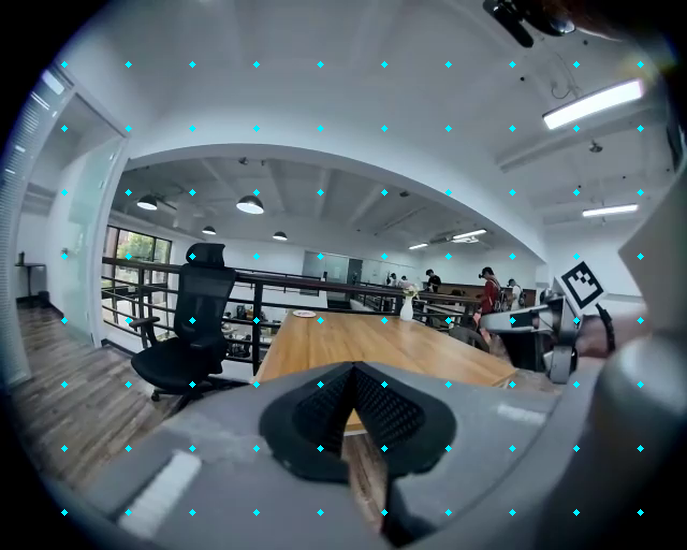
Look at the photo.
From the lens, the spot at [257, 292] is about 122 centimeters away.
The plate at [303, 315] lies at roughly 103 centimeters from the camera.
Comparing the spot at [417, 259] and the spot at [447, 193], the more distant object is the spot at [417, 259].
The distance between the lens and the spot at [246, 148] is 114 centimeters.
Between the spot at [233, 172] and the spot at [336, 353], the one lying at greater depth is the spot at [233, 172].
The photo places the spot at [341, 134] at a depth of 131 centimeters.
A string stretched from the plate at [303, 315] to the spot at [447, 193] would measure 197 centimeters.
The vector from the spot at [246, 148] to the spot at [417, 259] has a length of 721 centimeters.
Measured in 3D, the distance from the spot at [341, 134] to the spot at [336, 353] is 187 centimeters.
